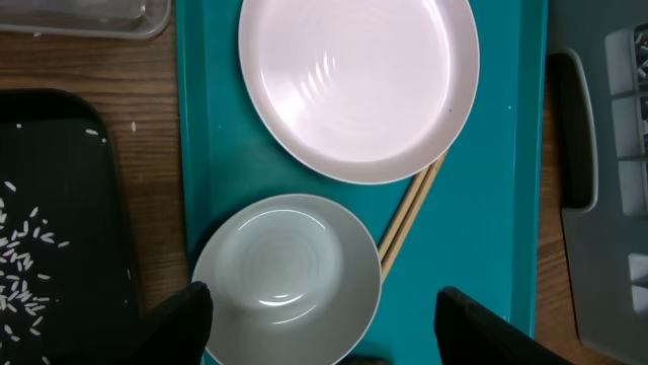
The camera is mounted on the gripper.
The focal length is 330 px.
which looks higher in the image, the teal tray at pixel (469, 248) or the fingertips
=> the teal tray at pixel (469, 248)
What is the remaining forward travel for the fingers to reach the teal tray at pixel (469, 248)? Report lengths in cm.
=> 17.3
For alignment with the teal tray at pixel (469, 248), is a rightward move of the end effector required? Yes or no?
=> yes
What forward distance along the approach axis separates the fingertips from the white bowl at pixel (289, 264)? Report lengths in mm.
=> 124
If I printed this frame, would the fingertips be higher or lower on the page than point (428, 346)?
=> higher
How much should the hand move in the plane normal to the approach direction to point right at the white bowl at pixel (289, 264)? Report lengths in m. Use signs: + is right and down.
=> (-0.026, 0.090)
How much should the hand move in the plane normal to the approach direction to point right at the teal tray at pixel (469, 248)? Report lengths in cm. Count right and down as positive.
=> (13.2, 11.4)
